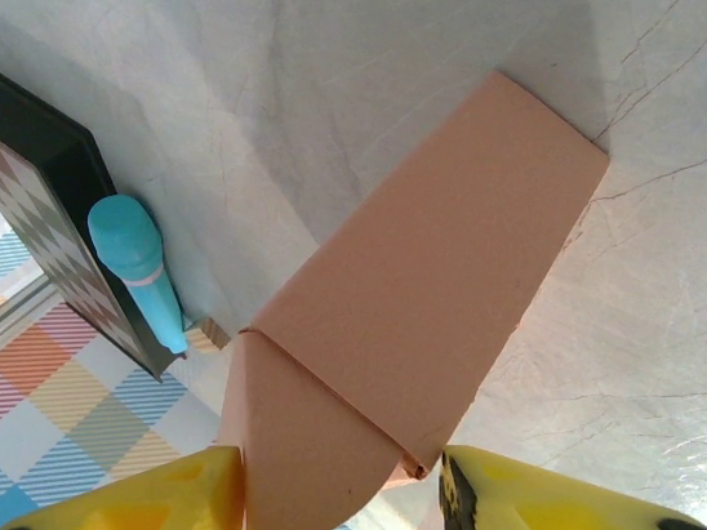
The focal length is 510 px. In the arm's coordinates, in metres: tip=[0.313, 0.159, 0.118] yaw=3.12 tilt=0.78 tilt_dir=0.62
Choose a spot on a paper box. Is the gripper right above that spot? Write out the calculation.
Paper box: at (360, 368)
Spot straight below the gripper: (569, 168)
Offset right in the picture ≈ -0.006 m
Offset up in the picture ≈ 0.012 m, after correcting for the viewing angle (in raw pixels, the point is below the landing spot)
Picture right, in the arm's axes = (cos(yaw), sin(yaw)) = (cos(3.12), sin(3.12)) = (-1.000, 0.022)
Picture up, in the arm's axes = (-sin(yaw), cos(yaw)) = (-0.022, -1.000)
Move = offset right × picture right + offset up × picture up = -0.006 × (-1.000, 0.022) + 0.012 × (-0.022, -1.000) = (0.006, -0.012) m
Target = tip + move = (0.313, 0.159) + (0.006, -0.012) = (0.319, 0.147) m
Length of the move = √(0.006² + (-0.012)²) = 0.013 m
Lined up (within 0.02 m)? 0.013 < 0.02, so yes
